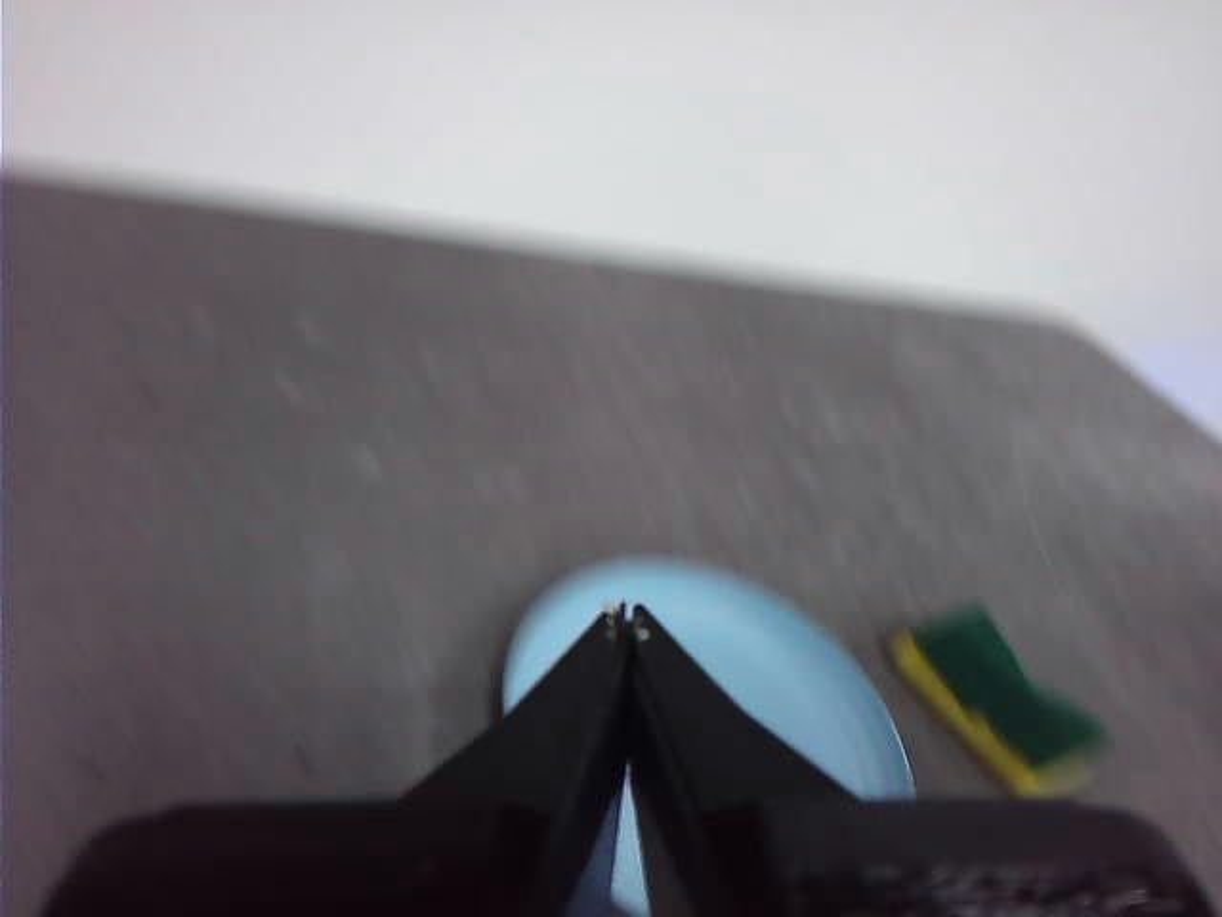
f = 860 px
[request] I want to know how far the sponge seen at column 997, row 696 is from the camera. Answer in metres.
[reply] Approximately 0.484 metres
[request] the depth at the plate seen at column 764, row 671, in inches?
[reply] Approximately 18.2 inches
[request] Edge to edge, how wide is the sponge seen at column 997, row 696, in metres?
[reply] Approximately 0.051 metres
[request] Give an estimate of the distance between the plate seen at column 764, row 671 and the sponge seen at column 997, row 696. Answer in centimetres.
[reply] Approximately 13.5 centimetres
